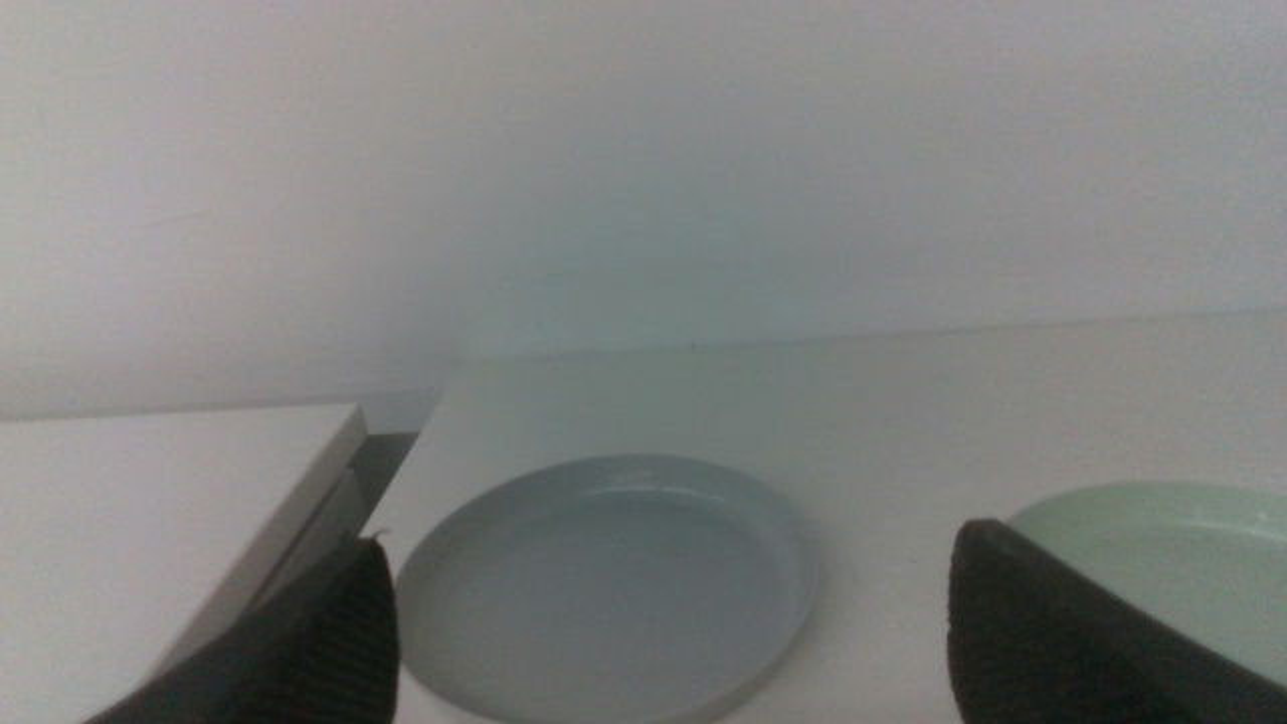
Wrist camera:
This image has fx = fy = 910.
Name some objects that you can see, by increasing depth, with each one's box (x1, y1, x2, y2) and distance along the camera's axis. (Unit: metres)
- light green plate: [1009, 483, 1287, 684]; 0.388 m
- gray plate: [396, 455, 818, 722]; 0.413 m
- white cabinet: [0, 404, 366, 722]; 0.493 m

